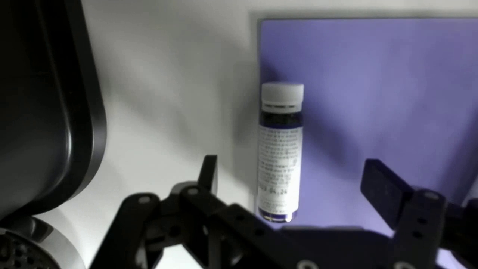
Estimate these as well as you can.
- What's the bottle seen at (x=282, y=94)'s width? Give it in cm.
= 2.2
- At what distance from the camera does the bottle seen at (x=282, y=94) appear? Give it in cm.
= 13.4
- Roughly how long would you say the bottle seen at (x=282, y=94) is? Give it in cm.
= 7.5
- What's the depth to the matte purple sheet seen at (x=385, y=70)? Give it in cm.
= 15.0
